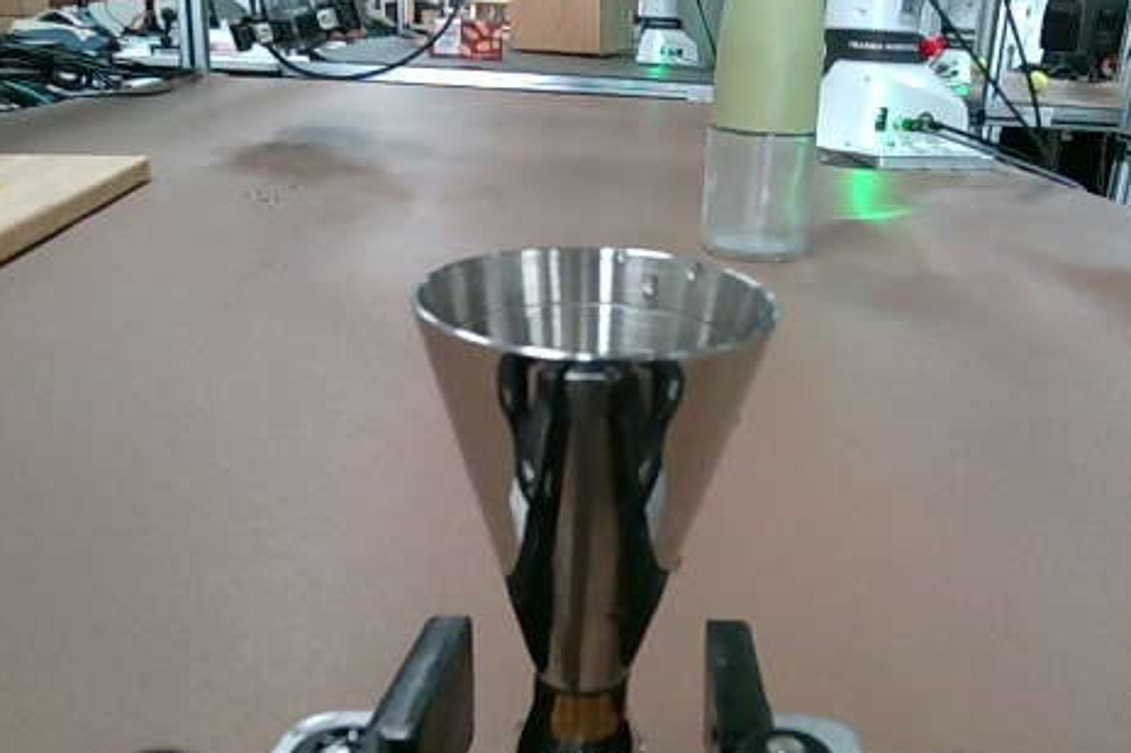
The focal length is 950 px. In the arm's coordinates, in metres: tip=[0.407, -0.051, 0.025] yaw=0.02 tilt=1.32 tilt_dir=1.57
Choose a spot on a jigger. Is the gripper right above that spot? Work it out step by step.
Jigger: at (593, 369)
Spot straight below the gripper: (587, 668)
Gap right in the image ≈ 0.001 m
Gap up in the image ≈ -0.043 m (as if seen from straight overhead; perspective puts the point's pixel above the landing spot)
Image right, in the arm's axes = (cos(yaw), sin(yaw)) = (cos(0.02), sin(0.02)) = (1.000, 0.020)
Image up, in the arm's axes = (-sin(yaw), cos(yaw)) = (-0.020, 1.000)
Move = gap right * image right + gap up * image up = 0.001 * (1.000, 0.020) + (-0.043) * (-0.020, 1.000) = (0.002, -0.043) m
Target = tip + move = (0.407, -0.051) + (0.002, -0.043) = (0.409, -0.094) m
Distance to move = sqrt(0.002^2 + (-0.043)^2) = 0.043 m
Lined up (within 0.02 m)? 0.043 >= 0.02, so no
